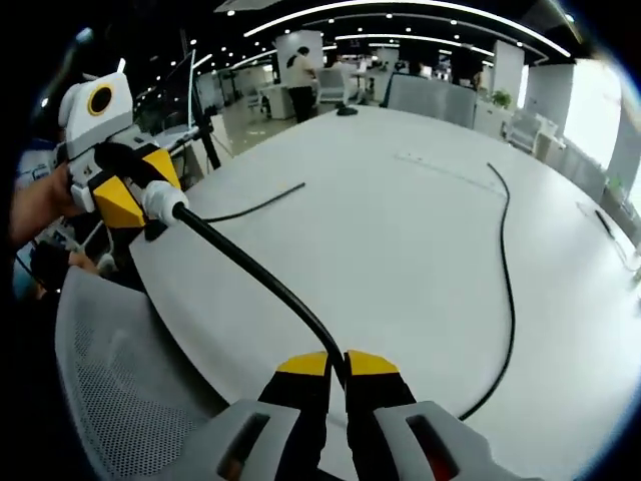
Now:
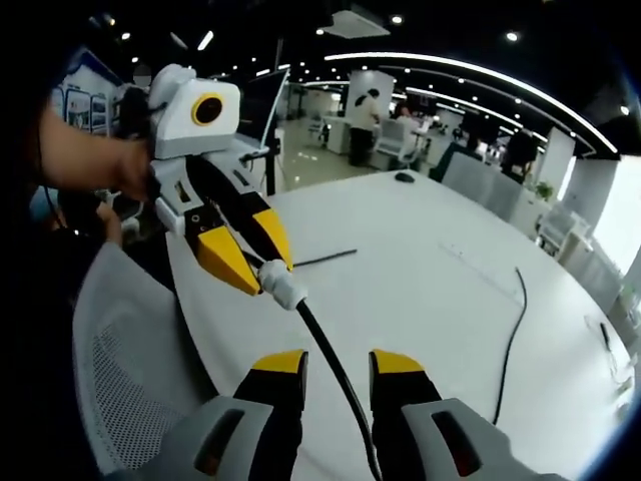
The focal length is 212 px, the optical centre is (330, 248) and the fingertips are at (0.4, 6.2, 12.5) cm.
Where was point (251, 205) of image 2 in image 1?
[143, 153]
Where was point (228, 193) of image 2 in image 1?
[126, 151]
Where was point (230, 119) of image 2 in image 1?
[123, 99]
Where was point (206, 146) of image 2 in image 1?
[108, 130]
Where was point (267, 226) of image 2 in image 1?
[155, 162]
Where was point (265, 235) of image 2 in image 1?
[153, 169]
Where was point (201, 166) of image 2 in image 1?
[105, 146]
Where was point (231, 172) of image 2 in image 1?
[132, 140]
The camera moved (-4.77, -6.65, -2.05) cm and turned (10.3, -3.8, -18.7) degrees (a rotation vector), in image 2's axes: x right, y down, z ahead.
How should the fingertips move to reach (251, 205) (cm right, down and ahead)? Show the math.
Match in image 1: (143, 153)
Lens distortion: too large to triangulate
Depth by eye ≈ 14.0 cm
Right of the camera ≈ -5.5 cm
Down from the camera ≈ -3.0 cm
From the fingertips = (right, down, depth) - fingertips = (-5.5, -3.0, 14.0) - (0.4, 6.2, 12.5) = (-5.9, -9.2, 1.5) cm
Between the fingers? no
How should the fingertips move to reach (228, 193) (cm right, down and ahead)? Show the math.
Match in image 1: (126, 151)
Lens distortion: too large to triangulate
Depth by eye ≈ 14.3 cm
Right of the camera ≈ -7.6 cm
Down from the camera ≈ -4.1 cm
From the fingertips = (right, down, depth) - fingertips = (-7.6, -4.1, 14.3) - (0.4, 6.2, 12.5) = (-8.0, -10.3, 1.8) cm
Between the fingers? no
